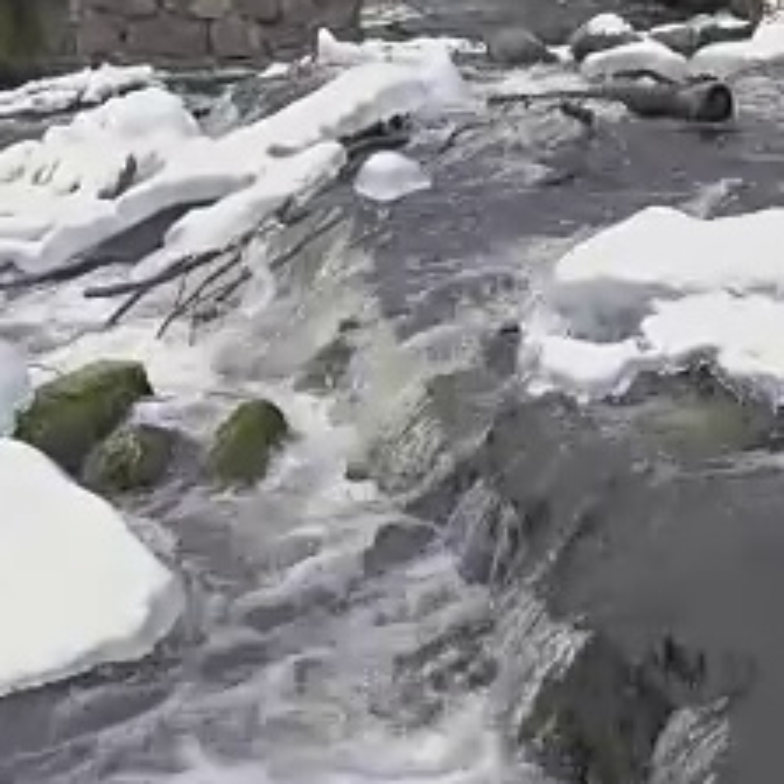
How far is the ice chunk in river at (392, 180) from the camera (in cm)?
803.9
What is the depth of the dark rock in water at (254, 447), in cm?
553.1
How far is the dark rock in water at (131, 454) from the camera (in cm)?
542.4
